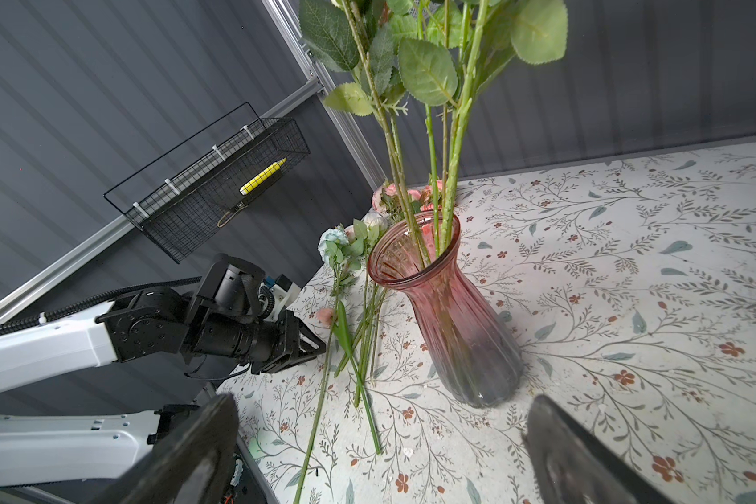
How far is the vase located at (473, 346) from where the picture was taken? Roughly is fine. 31cm
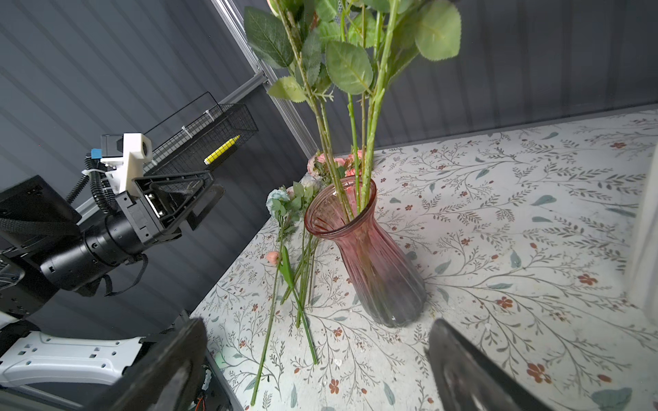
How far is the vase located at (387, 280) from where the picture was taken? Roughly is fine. 31cm
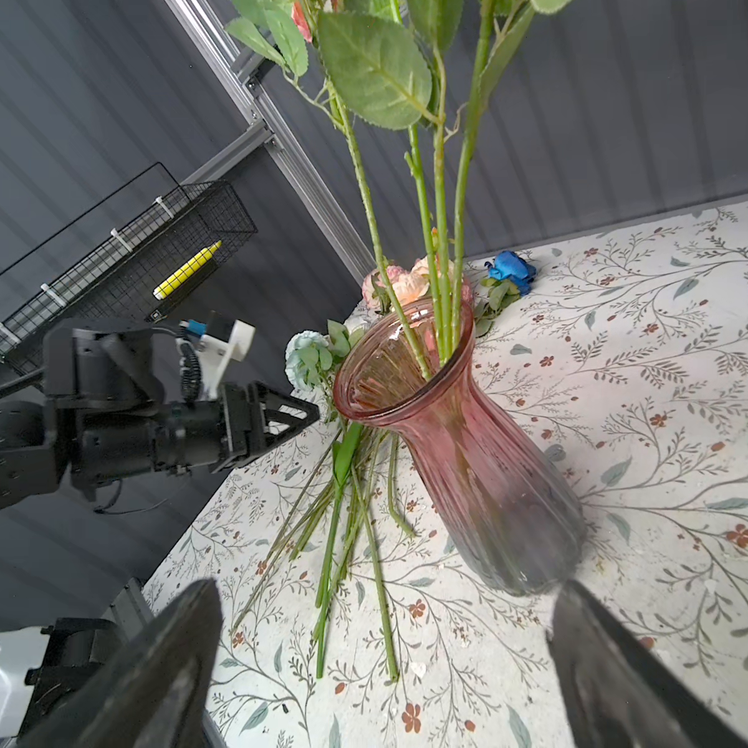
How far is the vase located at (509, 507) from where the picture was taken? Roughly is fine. 28cm
